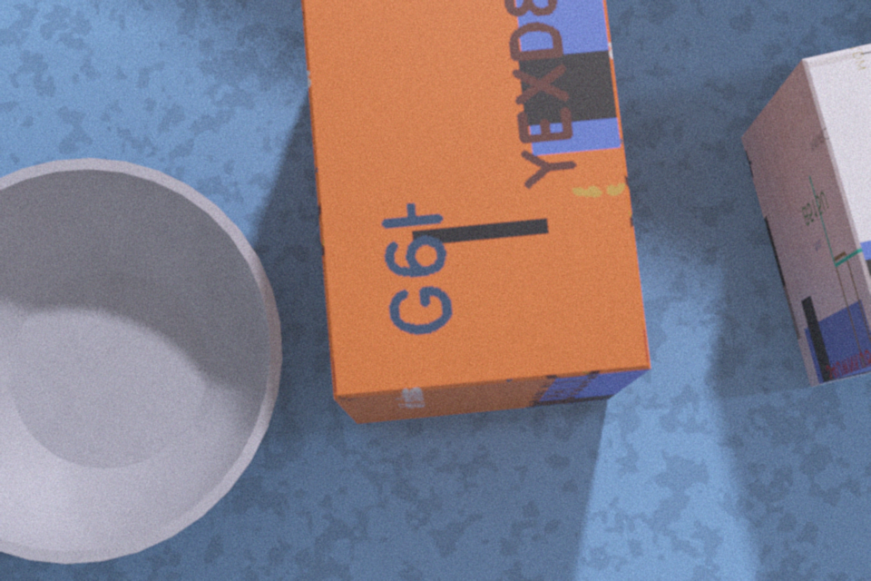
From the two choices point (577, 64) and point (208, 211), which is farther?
point (208, 211)

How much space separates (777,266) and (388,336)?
0.450 ft

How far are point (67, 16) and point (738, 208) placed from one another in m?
0.204

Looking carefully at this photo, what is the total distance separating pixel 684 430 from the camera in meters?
0.370

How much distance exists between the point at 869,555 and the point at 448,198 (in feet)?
0.532

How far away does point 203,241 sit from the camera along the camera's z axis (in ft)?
1.184

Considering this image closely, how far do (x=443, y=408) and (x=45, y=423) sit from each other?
0.112 m

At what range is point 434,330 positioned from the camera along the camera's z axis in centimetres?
29.5

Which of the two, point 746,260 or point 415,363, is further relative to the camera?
point 746,260

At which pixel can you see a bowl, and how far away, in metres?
(123,359), 0.371 metres

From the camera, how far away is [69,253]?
1.219ft

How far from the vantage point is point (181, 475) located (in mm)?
358

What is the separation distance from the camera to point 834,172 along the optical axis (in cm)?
31.4

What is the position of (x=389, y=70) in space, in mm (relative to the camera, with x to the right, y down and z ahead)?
(-11, -51, 305)

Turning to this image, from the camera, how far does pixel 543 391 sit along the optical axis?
1.067 feet

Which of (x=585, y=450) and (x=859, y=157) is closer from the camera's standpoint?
(x=859, y=157)

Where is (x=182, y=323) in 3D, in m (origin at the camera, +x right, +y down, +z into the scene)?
(-0.071, 0.009, 0.372)

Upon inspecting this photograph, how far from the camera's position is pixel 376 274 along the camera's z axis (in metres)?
0.297
